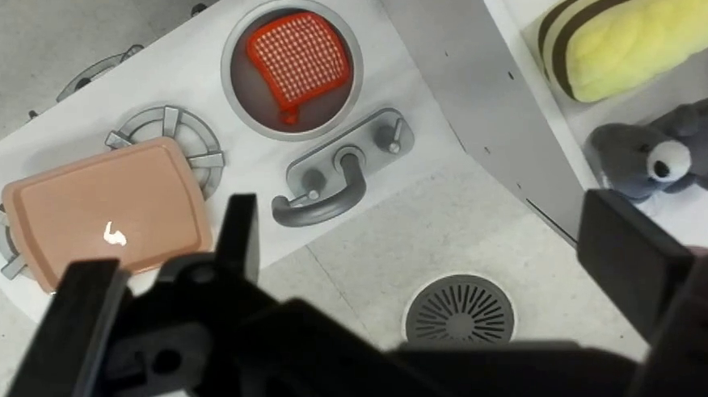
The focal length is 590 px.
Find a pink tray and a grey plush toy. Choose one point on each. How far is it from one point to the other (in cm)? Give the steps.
Pink tray: at (114, 208), depth ≈ 68.7 cm
Grey plush toy: at (671, 152), depth ≈ 27.6 cm
Offset in the image plane ≈ 40.3 cm
Depth offset = 68.7 − 27.6 = 41.1 cm
Straight-line distance = √(offset in the image plane² + depth offset²) = √(40.3² + 41.1²) = 57.6 cm
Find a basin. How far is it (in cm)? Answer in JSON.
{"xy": [240, 94], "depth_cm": 69.1}
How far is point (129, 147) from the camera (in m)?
0.674
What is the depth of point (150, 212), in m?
0.688
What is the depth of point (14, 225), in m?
0.679
